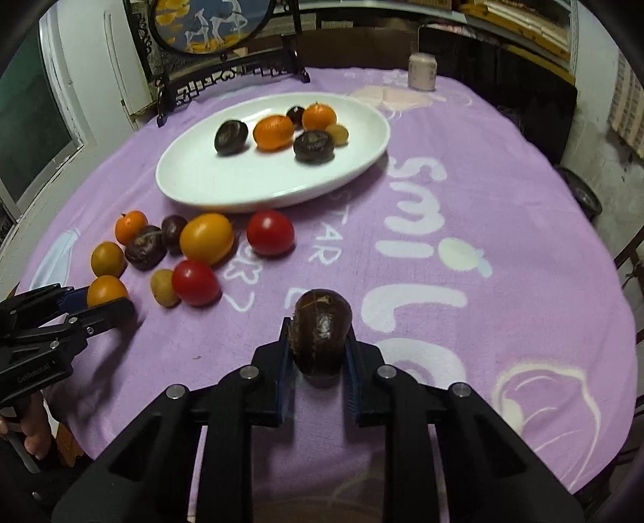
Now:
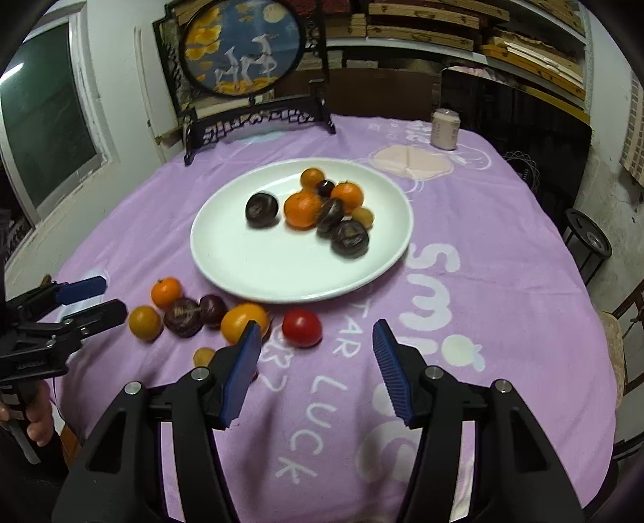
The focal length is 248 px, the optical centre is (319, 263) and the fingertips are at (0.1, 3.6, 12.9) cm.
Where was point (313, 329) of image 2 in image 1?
[283, 231]
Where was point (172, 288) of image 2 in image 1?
[135, 220]
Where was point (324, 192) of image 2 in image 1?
[295, 117]
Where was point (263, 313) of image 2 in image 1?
[226, 222]
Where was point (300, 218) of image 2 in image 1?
[270, 139]
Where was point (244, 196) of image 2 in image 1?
[214, 130]
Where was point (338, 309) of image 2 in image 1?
[314, 217]
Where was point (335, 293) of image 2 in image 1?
[305, 188]
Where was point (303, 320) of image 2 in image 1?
[271, 221]
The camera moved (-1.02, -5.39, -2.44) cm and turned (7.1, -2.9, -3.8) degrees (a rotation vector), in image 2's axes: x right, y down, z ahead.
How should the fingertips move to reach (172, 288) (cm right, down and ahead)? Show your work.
In image 1: (135, 220)
Lens distortion: too large to triangulate
Depth by eye ≈ 22.0 cm
Right of the camera ≈ -15.0 cm
Down from the camera ≈ 2.6 cm
From the fingertips = (right, down, depth) − fingertips = (-15.0, 2.6, 22.0) − (0.1, 3.6, 12.9) = (-15.1, -1.0, 9.1) cm
Is that point where the fingertips would close? no
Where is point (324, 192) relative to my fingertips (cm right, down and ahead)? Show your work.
In image 1: (295, 117)
Lens distortion: too large to triangulate
Depth by eye ≈ 30.7 cm
Right of the camera ≈ 0.6 cm
Down from the camera ≈ -9.0 cm
From the fingertips = (right, down, depth) − fingertips = (0.6, -9.0, 30.7) − (0.1, 3.6, 12.9) = (0.5, -12.6, 17.8) cm
Is that point where the fingertips would close? no
